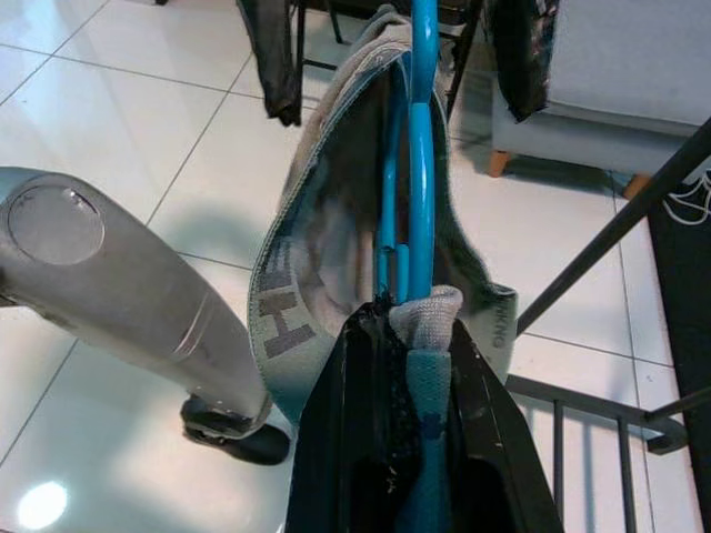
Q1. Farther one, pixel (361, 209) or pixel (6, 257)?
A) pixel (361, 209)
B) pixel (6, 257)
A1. B

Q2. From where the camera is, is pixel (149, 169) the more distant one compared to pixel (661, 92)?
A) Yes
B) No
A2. A

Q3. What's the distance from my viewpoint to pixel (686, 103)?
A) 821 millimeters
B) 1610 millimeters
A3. A

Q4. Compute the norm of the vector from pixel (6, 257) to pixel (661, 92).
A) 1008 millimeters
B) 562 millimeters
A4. A

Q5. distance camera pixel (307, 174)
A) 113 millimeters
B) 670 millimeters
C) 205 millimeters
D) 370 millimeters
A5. A

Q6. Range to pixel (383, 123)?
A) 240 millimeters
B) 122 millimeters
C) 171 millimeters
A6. B

